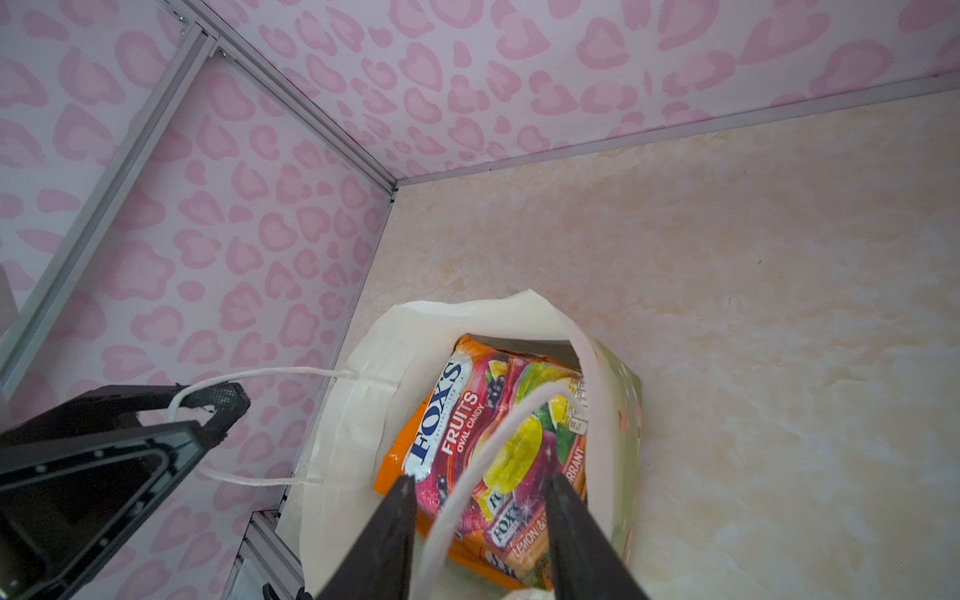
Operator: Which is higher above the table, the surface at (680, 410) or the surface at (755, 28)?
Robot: the surface at (755, 28)
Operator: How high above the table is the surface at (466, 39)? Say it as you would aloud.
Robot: nineteen centimetres
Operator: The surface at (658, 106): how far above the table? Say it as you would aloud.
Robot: two centimetres
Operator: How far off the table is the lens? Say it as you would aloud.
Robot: forty-two centimetres
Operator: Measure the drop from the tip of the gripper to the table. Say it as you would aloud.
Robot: thirty-three centimetres
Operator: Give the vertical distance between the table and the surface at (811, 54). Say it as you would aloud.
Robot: four centimetres
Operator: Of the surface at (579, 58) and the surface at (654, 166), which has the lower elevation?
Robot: the surface at (654, 166)
